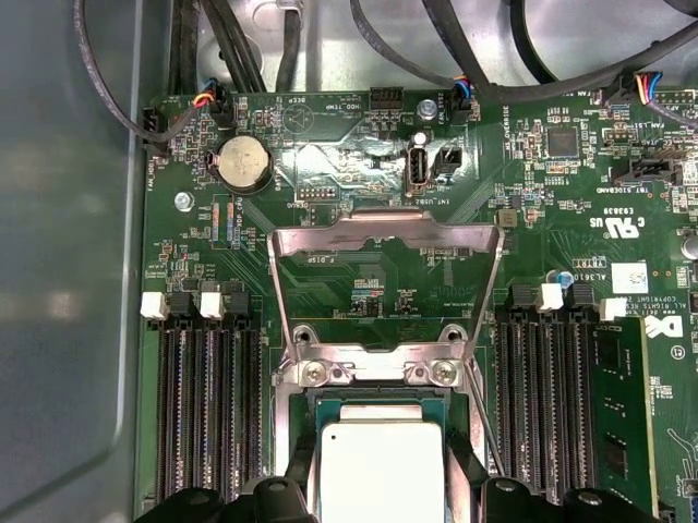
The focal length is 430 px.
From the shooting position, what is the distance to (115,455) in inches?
5.89

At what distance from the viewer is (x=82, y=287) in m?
0.14

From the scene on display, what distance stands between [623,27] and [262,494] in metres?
0.22

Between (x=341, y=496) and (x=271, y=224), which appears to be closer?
(x=341, y=496)

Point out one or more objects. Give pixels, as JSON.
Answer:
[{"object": "cover", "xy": [387, 233]}]

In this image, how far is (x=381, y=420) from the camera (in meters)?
0.15

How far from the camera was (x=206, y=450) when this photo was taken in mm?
157

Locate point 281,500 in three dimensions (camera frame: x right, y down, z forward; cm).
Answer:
(-1.5, 5.3, 9.7)

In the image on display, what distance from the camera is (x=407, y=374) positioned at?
0.15 metres

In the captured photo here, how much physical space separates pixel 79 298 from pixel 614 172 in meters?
0.19

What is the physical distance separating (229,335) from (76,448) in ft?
0.19

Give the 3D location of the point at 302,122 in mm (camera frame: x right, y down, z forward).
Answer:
(-18, -57, 169)

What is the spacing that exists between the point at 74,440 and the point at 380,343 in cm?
10.2

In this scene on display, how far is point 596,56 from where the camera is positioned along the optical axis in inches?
7.17

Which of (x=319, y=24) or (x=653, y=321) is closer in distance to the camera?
(x=653, y=321)

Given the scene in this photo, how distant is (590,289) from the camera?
0.14 meters

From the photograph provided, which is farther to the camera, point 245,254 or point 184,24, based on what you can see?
point 184,24

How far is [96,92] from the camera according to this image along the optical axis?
143 mm
